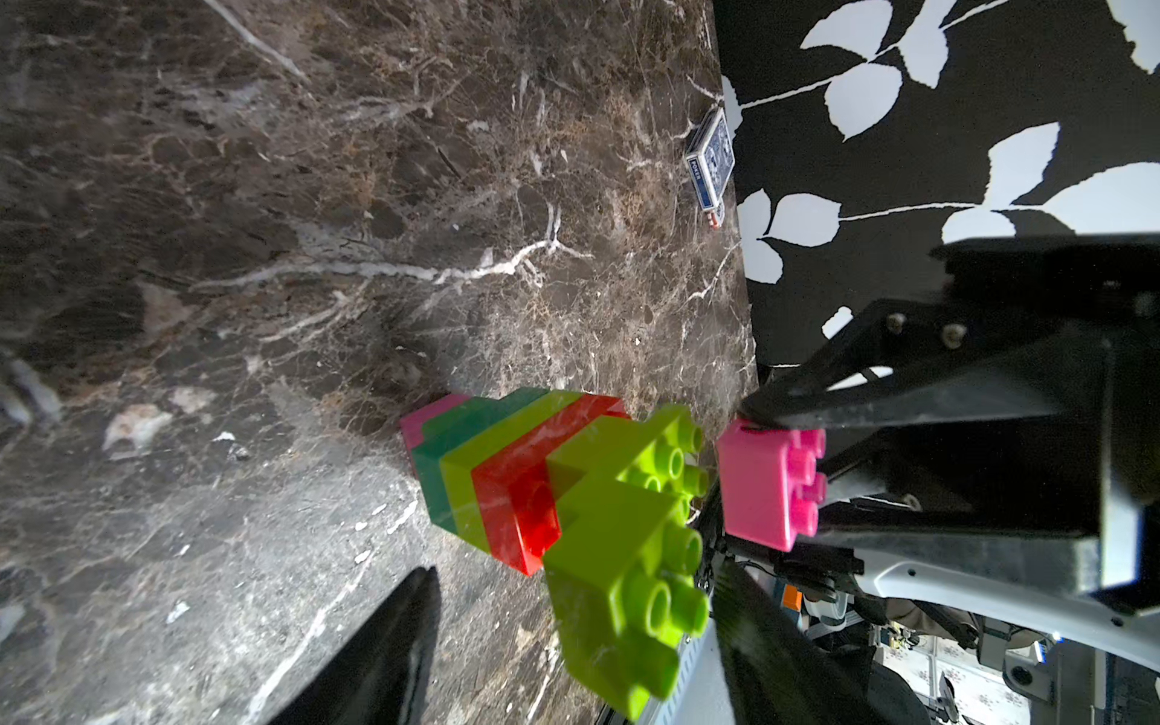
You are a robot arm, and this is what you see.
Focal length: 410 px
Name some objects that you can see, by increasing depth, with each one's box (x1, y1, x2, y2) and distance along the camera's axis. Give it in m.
- lime green toy block: [543, 475, 709, 720]; 0.081 m
- red toy block: [472, 395, 628, 576]; 0.124 m
- lime green toy block: [547, 405, 708, 509]; 0.125 m
- lime green toy block: [440, 391, 582, 553]; 0.138 m

